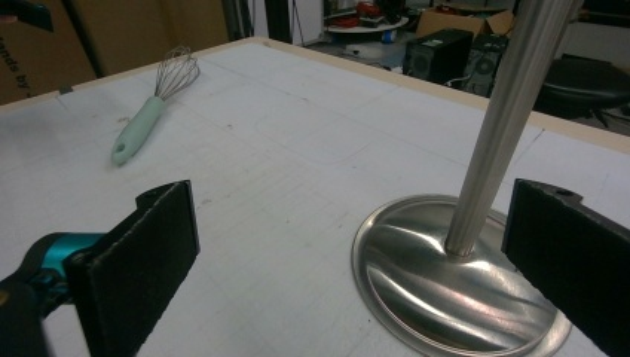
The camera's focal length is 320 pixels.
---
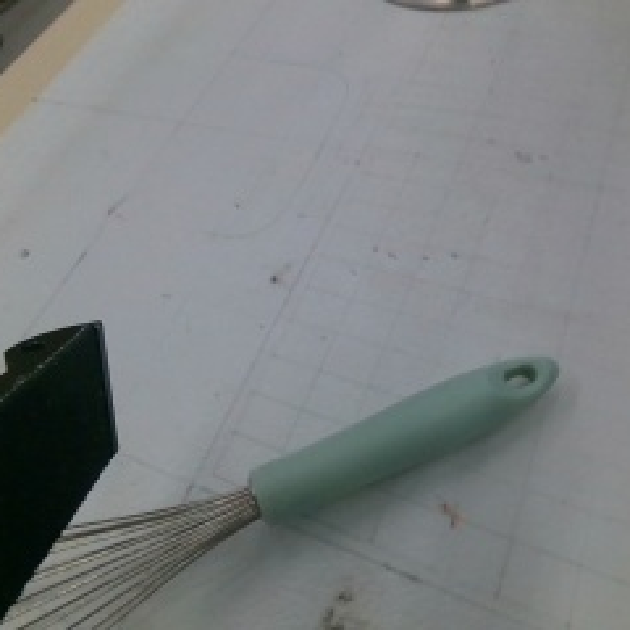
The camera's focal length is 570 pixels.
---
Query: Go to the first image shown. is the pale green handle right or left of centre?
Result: Left
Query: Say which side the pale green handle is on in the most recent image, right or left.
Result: Right
